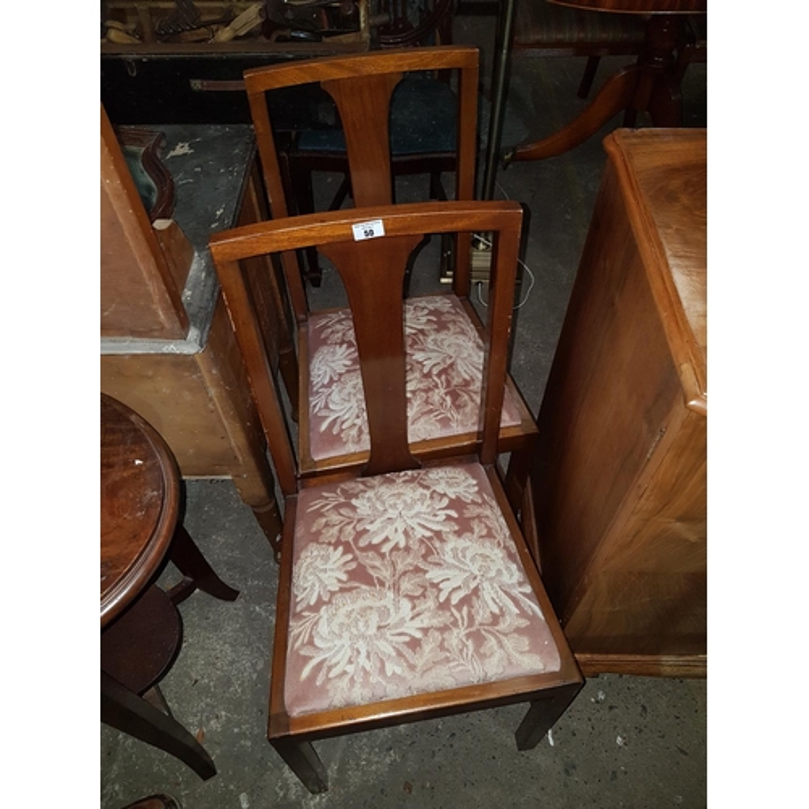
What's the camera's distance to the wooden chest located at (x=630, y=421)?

120.8 cm.

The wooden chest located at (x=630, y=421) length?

80.0 cm.

